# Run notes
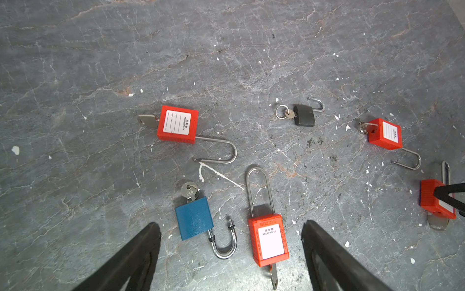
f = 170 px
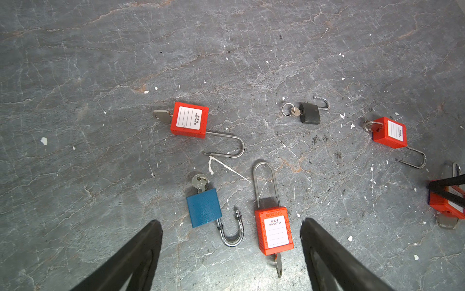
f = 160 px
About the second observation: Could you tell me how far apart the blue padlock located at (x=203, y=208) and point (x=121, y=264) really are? Straight line: 5.7 inches.
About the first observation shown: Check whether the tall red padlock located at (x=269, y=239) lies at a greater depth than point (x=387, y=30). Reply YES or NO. NO.
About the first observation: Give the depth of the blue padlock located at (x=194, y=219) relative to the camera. Depth: 7.6 inches.
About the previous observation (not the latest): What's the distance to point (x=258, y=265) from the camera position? About 7.6 inches.
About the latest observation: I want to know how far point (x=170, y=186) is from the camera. Around 8.3 inches.
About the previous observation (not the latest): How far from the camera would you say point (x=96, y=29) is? I'd estimate 9.2 inches.
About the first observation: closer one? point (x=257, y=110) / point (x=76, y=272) Point (x=76, y=272) is nearer the lens.
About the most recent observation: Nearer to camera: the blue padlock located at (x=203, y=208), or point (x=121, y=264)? Point (x=121, y=264) sits closer.
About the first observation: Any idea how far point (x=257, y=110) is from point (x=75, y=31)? Estimated: 11.0 inches.
